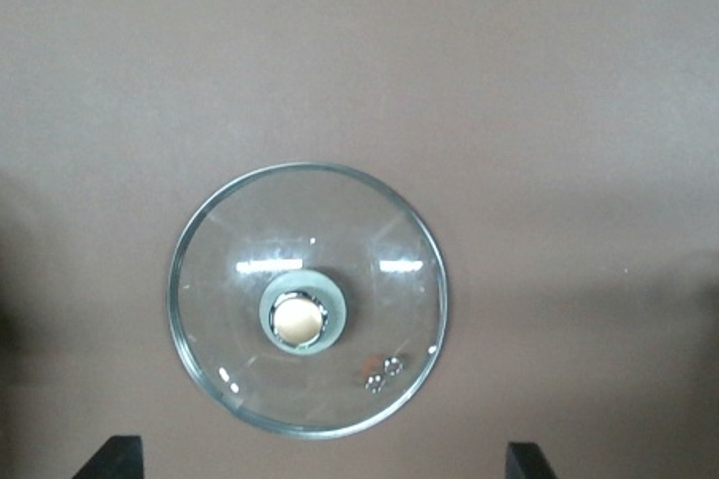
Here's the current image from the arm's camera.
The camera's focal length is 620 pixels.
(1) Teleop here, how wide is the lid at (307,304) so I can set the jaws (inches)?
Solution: 9.4 in.
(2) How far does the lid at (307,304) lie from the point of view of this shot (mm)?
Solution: 473 mm.
